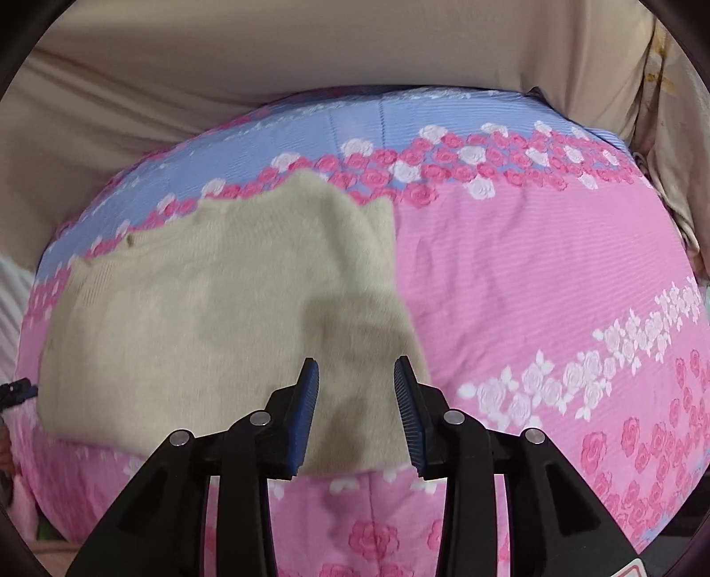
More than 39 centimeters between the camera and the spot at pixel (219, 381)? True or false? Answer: false
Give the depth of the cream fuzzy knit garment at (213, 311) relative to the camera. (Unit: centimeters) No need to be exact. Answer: 21 centimeters
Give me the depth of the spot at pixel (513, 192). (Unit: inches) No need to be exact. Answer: 9 inches
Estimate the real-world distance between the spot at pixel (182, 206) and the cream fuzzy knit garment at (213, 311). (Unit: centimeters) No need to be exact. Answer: 18 centimeters
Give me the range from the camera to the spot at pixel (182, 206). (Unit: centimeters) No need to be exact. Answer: 29 centimeters
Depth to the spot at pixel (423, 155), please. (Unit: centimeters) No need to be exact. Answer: 27 centimeters
